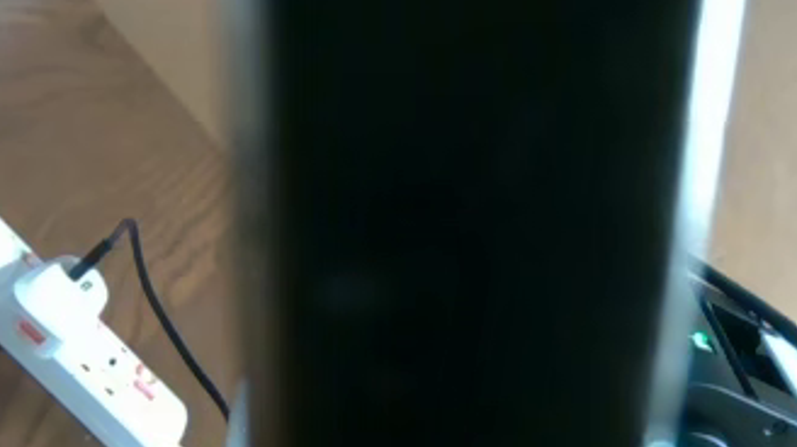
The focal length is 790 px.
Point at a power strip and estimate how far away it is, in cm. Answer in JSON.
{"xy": [35, 309], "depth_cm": 48.1}
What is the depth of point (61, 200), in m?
0.64
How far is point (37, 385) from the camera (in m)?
0.51
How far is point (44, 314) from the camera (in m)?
0.48
